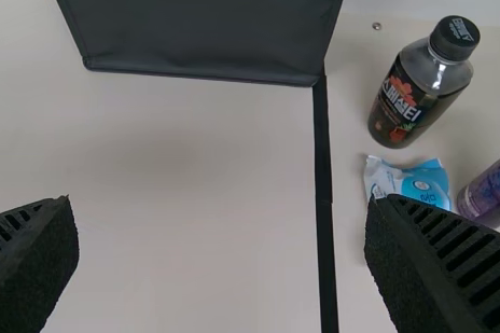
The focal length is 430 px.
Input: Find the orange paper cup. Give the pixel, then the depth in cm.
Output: I'd need a view that shows the orange paper cup, and this one doesn't.
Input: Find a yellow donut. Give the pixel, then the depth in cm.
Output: I can't tell, because I don't see any yellow donut.
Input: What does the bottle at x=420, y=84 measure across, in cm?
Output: 7.2 cm
